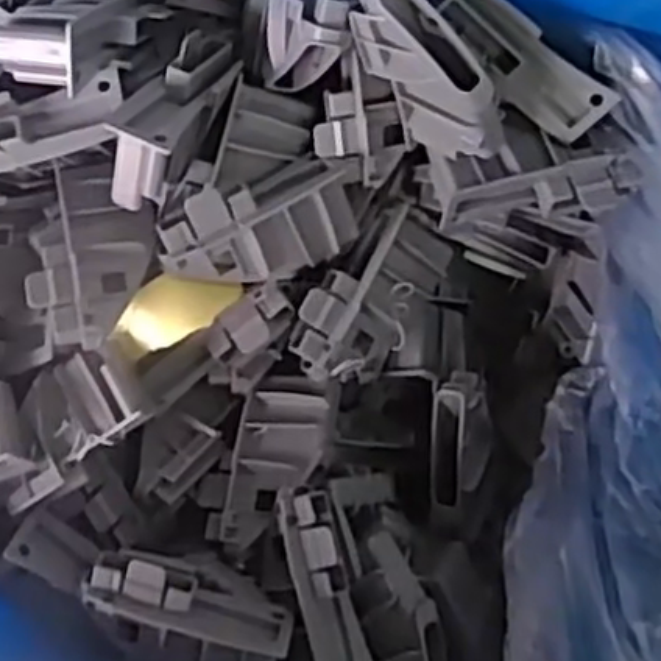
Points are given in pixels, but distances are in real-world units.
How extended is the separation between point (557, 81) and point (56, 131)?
252 mm

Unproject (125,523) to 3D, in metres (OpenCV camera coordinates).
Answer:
(-0.110, 0.101, 0.550)

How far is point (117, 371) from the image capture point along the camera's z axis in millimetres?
515

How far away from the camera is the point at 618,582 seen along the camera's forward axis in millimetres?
470

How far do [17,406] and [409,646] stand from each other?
228 mm

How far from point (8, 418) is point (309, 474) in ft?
0.516

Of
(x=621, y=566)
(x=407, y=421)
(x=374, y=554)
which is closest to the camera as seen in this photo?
(x=621, y=566)

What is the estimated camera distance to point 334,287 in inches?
21.25

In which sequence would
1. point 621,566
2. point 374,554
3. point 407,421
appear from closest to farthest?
point 621,566 → point 374,554 → point 407,421

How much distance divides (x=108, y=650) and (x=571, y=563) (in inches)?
8.63

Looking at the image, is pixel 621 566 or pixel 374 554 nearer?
pixel 621 566

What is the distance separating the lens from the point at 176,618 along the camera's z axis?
1.609 feet

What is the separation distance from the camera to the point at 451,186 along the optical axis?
1.695ft

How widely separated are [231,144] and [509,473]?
0.250 meters

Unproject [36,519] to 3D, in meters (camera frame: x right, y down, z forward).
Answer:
(-0.150, 0.095, 0.519)

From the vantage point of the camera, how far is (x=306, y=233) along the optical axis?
1.694 feet

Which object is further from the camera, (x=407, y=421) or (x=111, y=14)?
(x=407, y=421)

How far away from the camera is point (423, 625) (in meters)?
0.513

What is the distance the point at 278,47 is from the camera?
1.612ft

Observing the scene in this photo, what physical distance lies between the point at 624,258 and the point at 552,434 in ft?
0.334

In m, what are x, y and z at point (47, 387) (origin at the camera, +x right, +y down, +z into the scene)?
(-0.146, 0.029, 0.519)

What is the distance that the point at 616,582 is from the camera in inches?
18.51
